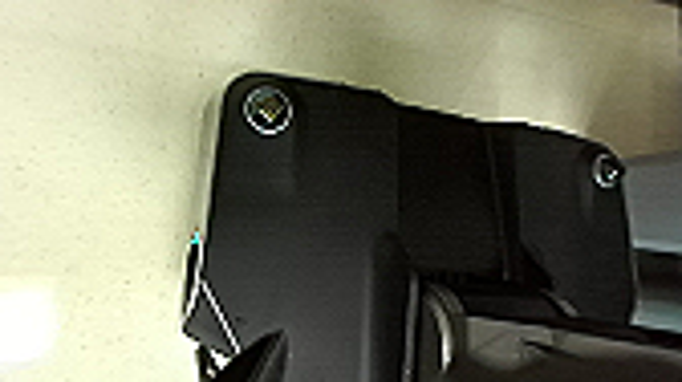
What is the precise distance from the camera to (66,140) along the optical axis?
0.64 meters

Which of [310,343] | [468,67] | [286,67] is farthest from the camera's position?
[468,67]

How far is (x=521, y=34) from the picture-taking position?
3.148 ft

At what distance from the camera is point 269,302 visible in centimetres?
40.1

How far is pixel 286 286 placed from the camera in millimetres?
409

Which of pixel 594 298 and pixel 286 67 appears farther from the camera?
pixel 286 67

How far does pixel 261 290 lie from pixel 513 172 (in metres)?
0.40

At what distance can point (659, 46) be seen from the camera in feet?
3.69

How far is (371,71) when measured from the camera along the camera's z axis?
81.8cm

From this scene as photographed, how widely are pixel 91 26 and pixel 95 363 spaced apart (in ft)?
1.93

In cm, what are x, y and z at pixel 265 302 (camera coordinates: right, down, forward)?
(-8.1, 12.1, 40.0)

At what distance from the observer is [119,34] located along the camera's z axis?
0.67m

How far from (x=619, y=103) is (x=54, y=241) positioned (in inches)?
55.00

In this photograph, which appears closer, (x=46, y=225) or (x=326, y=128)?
(x=326, y=128)

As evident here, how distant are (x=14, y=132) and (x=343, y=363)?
0.66m

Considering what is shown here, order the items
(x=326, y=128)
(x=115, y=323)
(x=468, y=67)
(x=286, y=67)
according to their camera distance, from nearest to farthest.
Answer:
(x=326, y=128), (x=115, y=323), (x=286, y=67), (x=468, y=67)

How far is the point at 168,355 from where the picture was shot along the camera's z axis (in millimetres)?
648

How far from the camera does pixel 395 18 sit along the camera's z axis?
0.85 metres

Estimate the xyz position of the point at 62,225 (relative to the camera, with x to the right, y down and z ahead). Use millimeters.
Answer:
(-472, 59, 625)

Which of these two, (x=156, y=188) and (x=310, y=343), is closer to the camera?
(x=310, y=343)

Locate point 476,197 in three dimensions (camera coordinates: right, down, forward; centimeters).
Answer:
(20.4, 0.9, 55.2)

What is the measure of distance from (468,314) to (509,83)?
751mm

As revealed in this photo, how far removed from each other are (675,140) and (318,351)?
131.9cm
